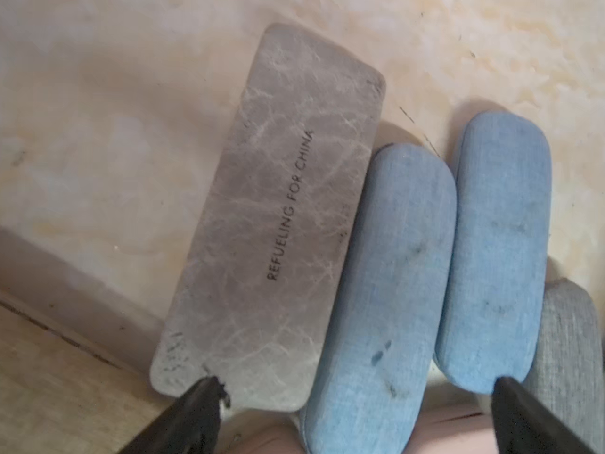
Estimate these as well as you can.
point (4, 328) camera depth ... 129 mm
point (165, 67) camera depth ... 170 mm
point (436, 421) camera depth ... 172 mm
